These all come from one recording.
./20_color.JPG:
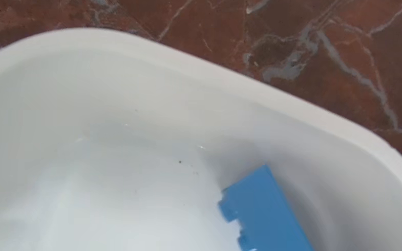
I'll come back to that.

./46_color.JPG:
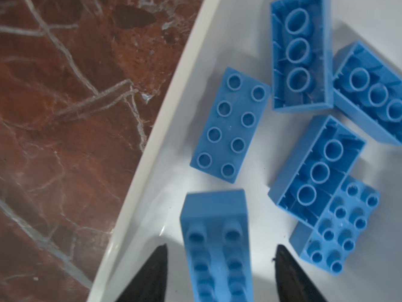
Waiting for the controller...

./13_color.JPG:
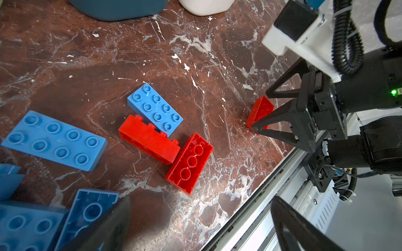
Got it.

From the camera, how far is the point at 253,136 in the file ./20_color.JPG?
about 13.0 centimeters
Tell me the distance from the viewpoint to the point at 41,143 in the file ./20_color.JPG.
about 14.1 centimeters
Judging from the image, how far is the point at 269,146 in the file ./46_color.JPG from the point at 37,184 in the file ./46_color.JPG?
about 17.2 centimeters
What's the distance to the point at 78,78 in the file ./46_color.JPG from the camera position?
about 15.0 centimeters
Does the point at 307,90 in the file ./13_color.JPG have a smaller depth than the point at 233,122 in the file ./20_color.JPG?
no
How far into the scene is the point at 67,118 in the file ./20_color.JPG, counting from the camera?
about 14.2 centimeters
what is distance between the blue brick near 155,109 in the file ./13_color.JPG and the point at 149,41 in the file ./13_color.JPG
about 11.5 centimeters
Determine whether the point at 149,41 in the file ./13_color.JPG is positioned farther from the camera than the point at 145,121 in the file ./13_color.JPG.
yes
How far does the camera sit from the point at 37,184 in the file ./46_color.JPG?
about 16.2 centimeters
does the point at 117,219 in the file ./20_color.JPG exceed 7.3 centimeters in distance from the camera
yes
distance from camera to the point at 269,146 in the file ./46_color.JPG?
about 14.7 centimeters
